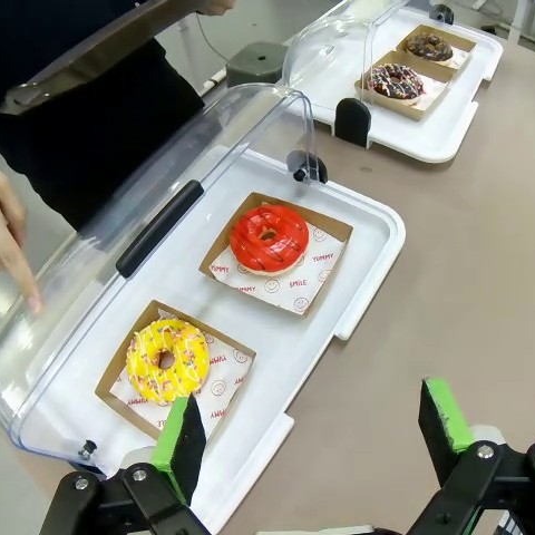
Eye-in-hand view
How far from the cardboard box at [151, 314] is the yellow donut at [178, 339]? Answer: 56 millimeters.
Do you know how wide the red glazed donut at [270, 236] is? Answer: 86 millimeters.
